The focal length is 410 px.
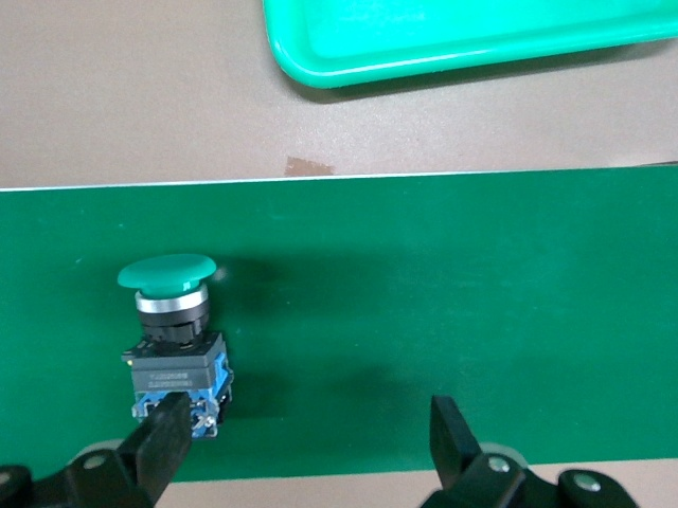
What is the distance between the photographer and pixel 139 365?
0.523ft

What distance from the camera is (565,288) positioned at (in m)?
0.19

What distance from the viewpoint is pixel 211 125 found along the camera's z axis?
9.77 inches

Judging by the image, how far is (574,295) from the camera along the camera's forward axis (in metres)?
0.19

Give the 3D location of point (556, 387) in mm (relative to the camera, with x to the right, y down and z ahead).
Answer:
(106, 65, 200)

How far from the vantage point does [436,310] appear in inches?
7.60

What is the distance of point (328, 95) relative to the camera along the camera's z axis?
24.7 centimetres

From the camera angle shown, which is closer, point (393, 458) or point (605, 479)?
point (605, 479)

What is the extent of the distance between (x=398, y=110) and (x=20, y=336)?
9.08 inches

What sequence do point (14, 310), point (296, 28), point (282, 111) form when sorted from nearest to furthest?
point (14, 310)
point (296, 28)
point (282, 111)

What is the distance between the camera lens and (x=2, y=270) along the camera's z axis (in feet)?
0.60

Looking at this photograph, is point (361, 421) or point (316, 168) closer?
point (361, 421)

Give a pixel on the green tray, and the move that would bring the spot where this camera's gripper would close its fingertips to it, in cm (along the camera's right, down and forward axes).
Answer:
[456, 32], offset (7.9, -19.2, 7.7)

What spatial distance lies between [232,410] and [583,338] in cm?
17.3

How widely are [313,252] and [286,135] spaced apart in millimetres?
97

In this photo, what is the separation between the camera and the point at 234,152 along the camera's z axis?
9.88 inches

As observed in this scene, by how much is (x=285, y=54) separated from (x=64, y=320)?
17.3 centimetres

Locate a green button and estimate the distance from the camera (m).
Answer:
(171, 318), 0.160 m

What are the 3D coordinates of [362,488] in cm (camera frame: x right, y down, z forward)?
(1.5, 16.4, 28.7)
